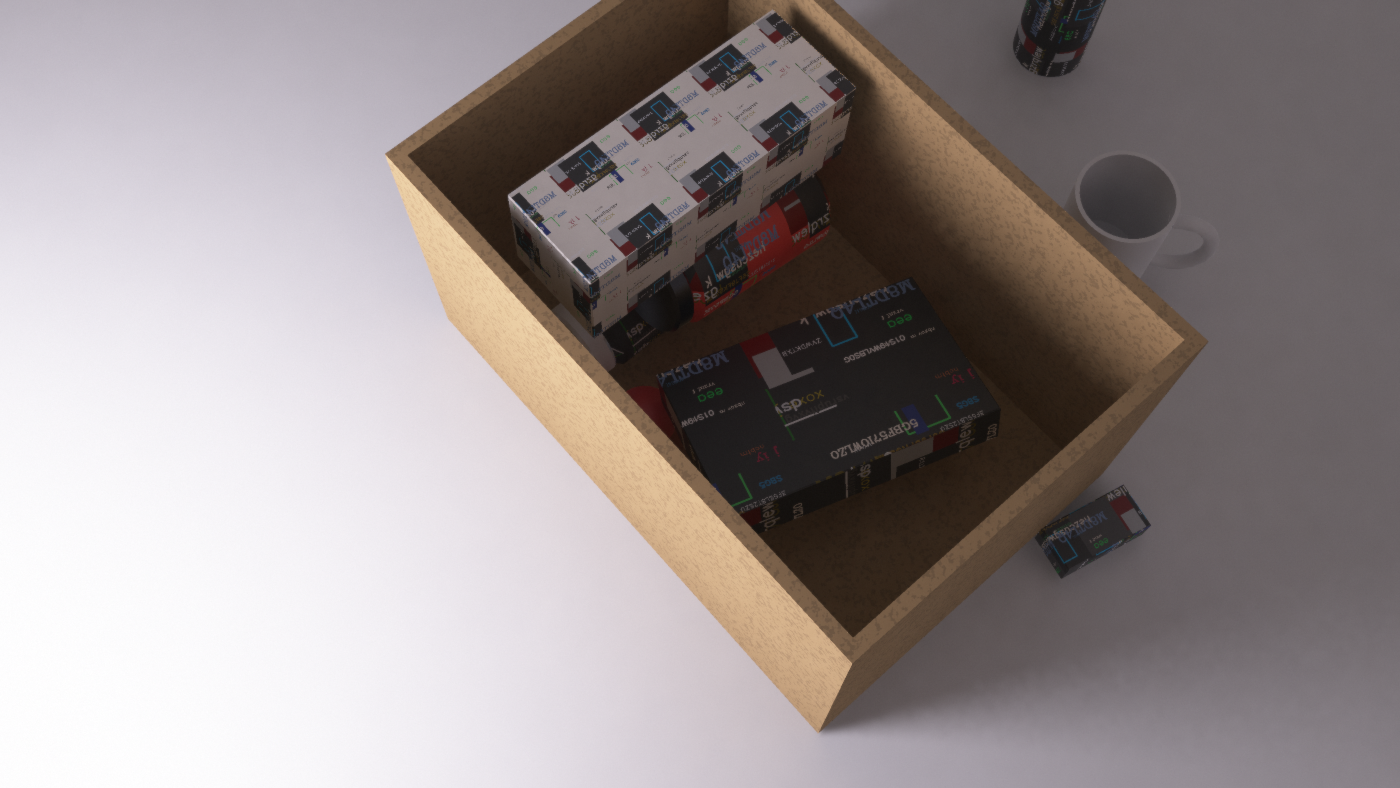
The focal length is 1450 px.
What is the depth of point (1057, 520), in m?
0.940
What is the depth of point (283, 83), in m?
1.090
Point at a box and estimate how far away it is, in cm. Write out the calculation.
Position in the image: (1092, 531)
Opposite edges: (1047, 556), (1138, 506)
Apparent size = √((1138 - 1047)² + (556 - 506)²) = 104 px
Actual size ≈ 6.9 cm
Distance from the camera = focal length × actual size / apparent size = 1450 × 6.9 / 104 = 96.2 cm
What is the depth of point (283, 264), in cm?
103.3
